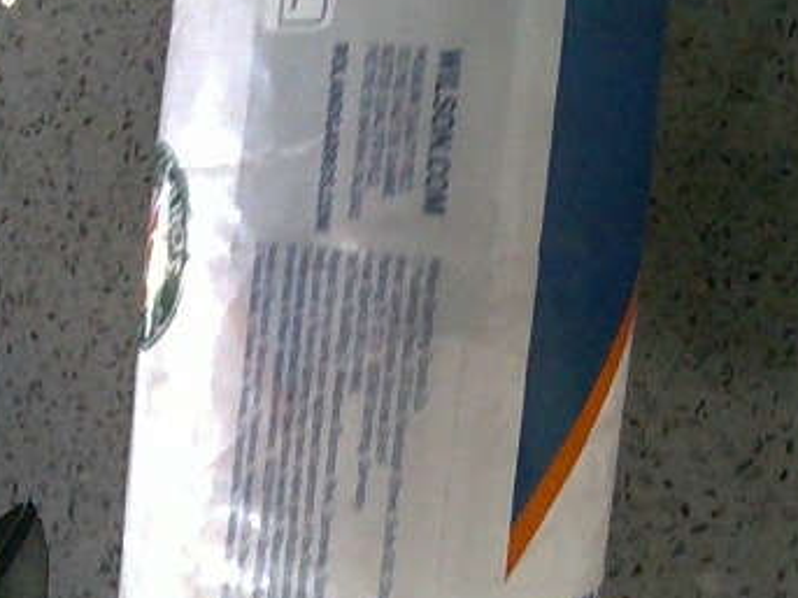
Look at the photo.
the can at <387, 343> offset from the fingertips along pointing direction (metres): 0.020
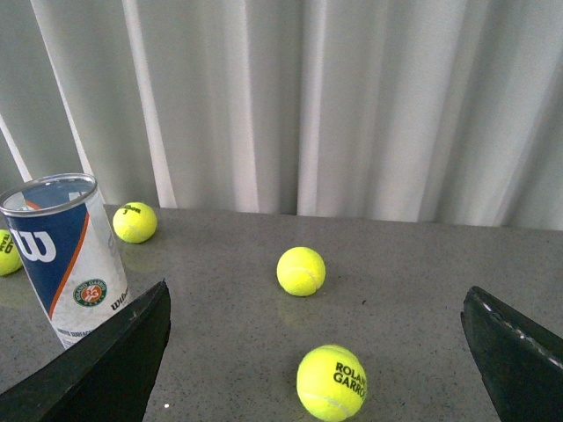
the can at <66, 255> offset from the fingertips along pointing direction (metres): 0.157
